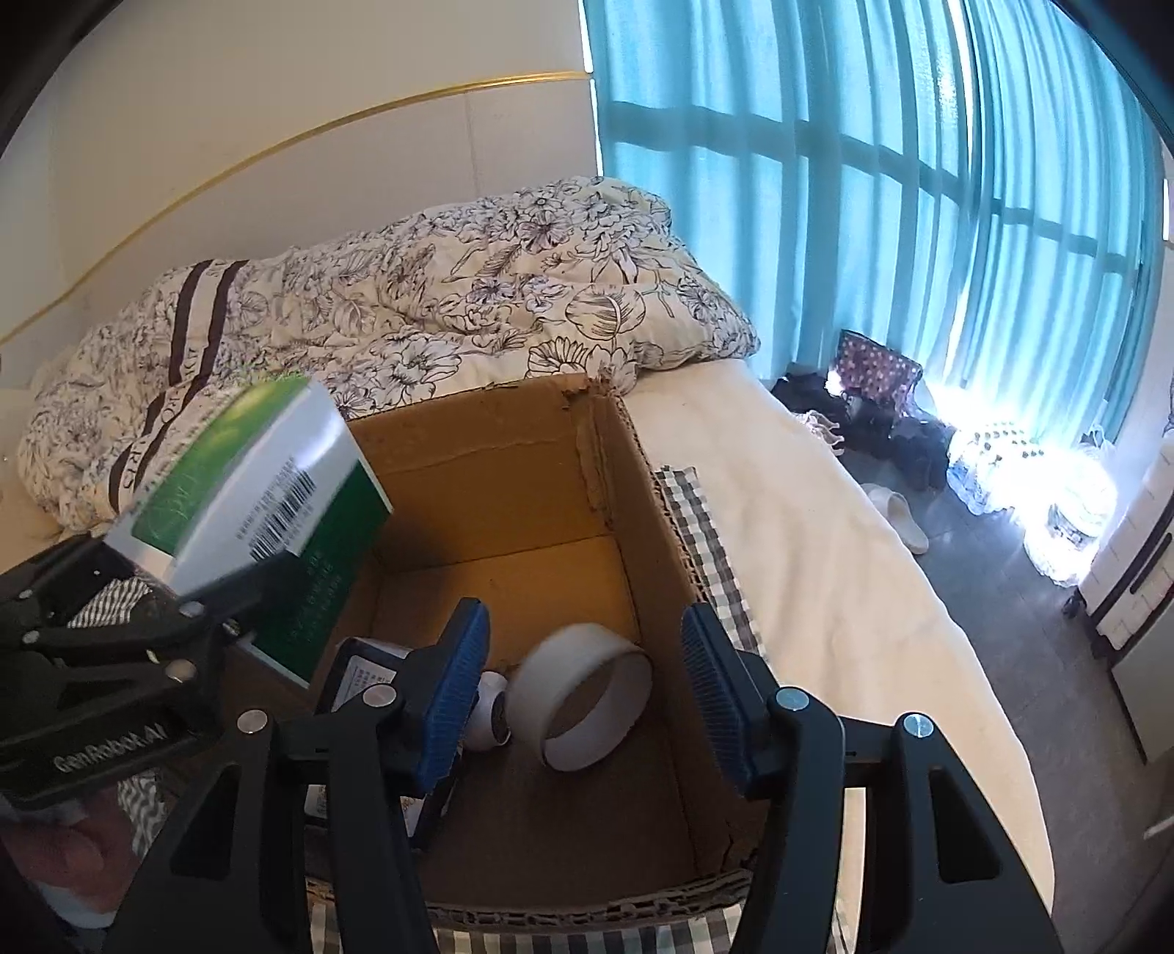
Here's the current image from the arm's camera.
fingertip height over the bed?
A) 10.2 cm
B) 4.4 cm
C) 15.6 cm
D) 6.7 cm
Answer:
C)
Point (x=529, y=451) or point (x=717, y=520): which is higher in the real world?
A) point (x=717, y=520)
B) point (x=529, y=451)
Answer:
B)
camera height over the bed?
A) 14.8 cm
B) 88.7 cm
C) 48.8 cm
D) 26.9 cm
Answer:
D)
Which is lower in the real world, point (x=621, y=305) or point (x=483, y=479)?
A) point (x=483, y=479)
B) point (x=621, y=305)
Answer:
A)
